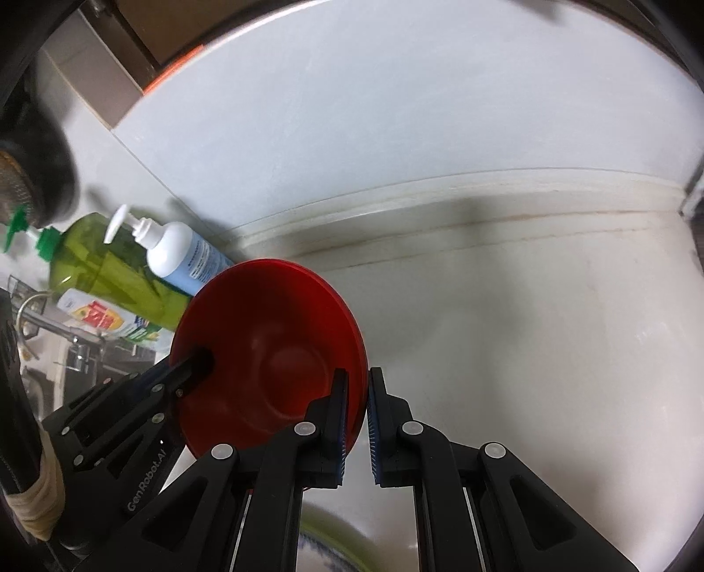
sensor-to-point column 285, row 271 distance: 127 mm
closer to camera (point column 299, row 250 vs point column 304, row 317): Point column 304, row 317
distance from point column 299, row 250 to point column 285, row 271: 179 mm
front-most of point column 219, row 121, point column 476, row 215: Point column 219, row 121
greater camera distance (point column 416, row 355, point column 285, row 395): Point column 416, row 355
